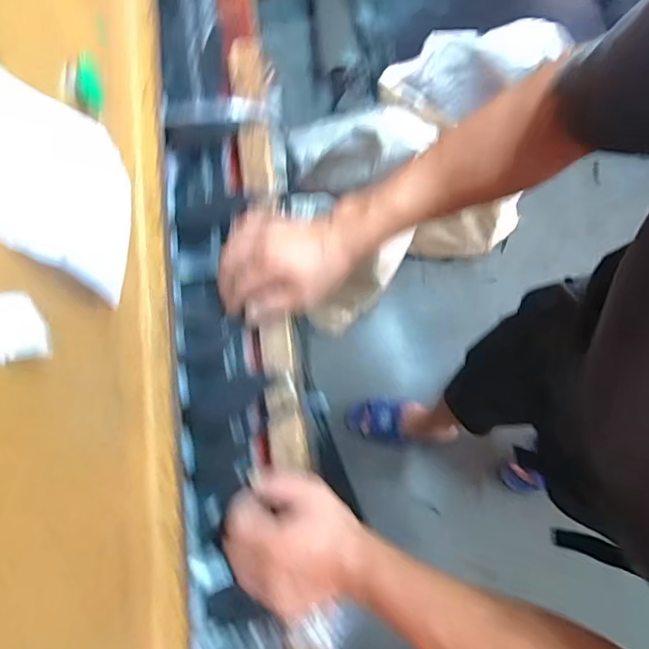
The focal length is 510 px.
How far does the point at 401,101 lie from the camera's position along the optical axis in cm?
96.1

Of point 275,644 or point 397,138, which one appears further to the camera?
point 397,138

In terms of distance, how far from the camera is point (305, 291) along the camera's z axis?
497mm

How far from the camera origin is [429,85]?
1.156m

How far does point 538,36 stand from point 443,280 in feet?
2.186

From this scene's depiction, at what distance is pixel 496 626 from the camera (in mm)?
370

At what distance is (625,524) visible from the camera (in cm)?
41.8

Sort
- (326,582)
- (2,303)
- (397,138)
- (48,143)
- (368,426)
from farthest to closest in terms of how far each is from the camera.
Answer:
(368,426)
(397,138)
(326,582)
(48,143)
(2,303)

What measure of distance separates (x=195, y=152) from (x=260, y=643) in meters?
0.503

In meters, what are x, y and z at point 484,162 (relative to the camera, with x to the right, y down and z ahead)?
(0.134, -0.136, 0.415)

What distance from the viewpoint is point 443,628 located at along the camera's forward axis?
38.5cm

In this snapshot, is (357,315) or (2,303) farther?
(357,315)

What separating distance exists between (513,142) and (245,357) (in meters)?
0.327

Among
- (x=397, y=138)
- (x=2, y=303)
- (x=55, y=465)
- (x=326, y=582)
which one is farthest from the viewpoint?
(x=397, y=138)

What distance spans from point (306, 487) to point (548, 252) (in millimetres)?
1222

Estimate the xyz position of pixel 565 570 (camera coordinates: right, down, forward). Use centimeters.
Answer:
(54.5, 55.1, 120.3)

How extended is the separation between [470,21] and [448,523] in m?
1.390

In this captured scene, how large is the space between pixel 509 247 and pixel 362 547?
1204mm

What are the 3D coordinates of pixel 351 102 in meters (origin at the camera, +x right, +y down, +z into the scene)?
(0.075, -0.616, 1.363)

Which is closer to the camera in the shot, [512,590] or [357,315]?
[512,590]

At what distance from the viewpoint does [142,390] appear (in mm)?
461

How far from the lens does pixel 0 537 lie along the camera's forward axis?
266 mm

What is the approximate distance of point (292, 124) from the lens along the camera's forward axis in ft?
5.511
